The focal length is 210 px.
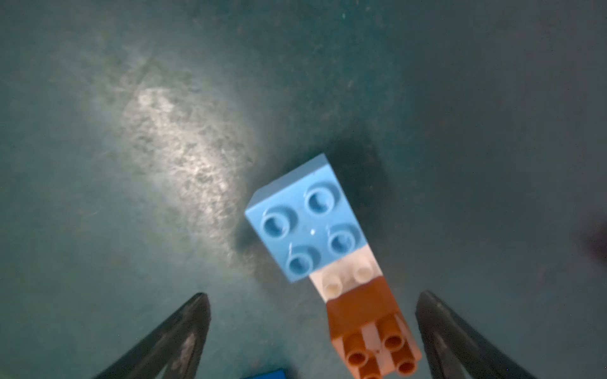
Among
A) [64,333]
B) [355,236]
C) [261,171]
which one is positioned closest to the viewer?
[355,236]

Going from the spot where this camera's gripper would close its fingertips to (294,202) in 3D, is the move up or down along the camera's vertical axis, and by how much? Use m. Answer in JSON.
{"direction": "up", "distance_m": 0.045}

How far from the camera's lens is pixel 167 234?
11.5 cm

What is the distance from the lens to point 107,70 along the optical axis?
9.2cm

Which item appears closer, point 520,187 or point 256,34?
point 256,34

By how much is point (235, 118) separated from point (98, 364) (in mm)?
174

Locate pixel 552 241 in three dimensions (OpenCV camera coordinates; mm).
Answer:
(152, 31, 131)

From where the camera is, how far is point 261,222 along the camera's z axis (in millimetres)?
81

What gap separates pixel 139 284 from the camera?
4.82 inches

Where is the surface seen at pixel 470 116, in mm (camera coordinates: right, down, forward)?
(82, -33, 106)

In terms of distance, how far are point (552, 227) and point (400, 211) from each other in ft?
0.317

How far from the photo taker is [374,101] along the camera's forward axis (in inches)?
4.01

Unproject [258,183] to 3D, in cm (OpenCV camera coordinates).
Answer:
(-2.5, -0.1, 11.0)

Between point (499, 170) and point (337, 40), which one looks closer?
point (337, 40)

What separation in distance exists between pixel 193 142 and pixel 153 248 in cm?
6.1

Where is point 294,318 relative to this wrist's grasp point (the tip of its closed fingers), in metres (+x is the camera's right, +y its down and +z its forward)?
(-0.008, 0.028, 0.041)

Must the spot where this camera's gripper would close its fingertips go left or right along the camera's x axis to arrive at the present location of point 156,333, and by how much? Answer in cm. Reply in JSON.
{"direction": "left", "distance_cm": 5.1}

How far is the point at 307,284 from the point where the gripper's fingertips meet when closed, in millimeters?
34

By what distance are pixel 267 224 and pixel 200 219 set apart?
51 millimetres

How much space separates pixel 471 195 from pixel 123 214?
0.188 metres

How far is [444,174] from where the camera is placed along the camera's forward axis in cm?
11.4

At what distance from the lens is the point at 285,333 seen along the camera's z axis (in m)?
0.139

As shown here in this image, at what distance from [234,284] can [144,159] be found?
0.260 ft

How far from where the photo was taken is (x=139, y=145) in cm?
10.1

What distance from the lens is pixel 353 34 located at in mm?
94

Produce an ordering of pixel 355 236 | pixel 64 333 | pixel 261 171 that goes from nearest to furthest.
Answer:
pixel 355 236, pixel 261 171, pixel 64 333

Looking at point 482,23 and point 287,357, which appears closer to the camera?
point 482,23
